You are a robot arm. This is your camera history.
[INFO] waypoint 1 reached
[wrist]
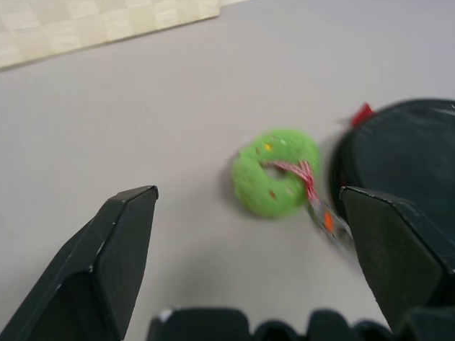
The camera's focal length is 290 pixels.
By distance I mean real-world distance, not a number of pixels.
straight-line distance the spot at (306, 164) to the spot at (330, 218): 4.0 centimetres
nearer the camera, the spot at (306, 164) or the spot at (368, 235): the spot at (368, 235)
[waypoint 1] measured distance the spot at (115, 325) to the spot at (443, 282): 7.2 centimetres
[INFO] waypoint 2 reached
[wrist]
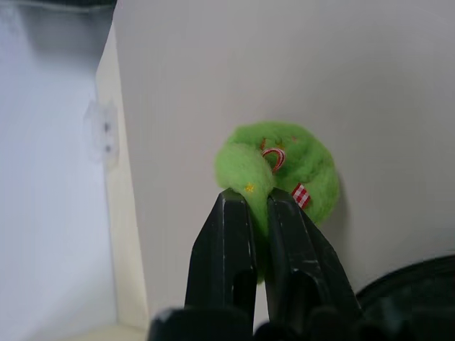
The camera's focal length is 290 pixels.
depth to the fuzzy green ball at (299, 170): 10.7 centimetres
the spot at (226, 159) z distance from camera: 9.7 centimetres
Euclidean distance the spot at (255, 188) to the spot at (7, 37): 91.9 centimetres
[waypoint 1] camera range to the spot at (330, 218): 18.1 centimetres
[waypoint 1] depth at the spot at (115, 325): 6.5 centimetres
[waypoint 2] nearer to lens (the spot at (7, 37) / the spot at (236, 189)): the spot at (236, 189)
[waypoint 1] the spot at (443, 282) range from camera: 5.8 centimetres
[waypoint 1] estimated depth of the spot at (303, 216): 19.4 centimetres
